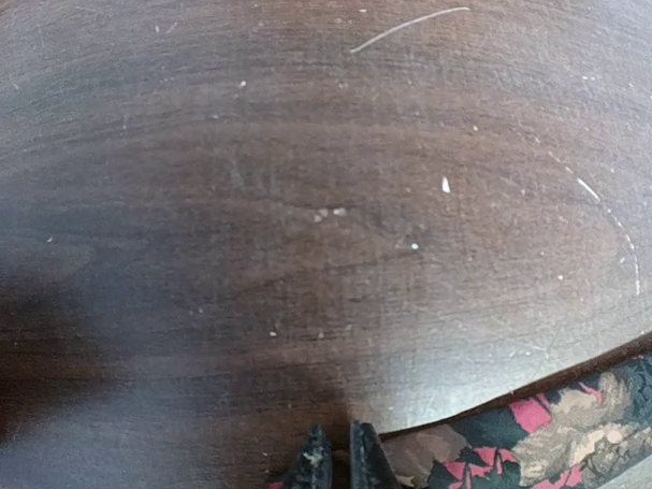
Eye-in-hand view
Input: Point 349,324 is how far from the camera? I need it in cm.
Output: About 10.0 cm.
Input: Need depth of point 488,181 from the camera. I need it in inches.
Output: Roughly 4.2 in.
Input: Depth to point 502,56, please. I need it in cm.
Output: Approximately 11.2 cm.
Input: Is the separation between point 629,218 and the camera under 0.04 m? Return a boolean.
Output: false
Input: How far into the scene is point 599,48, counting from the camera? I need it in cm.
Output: Looks like 11.6 cm.
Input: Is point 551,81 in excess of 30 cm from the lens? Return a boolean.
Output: false
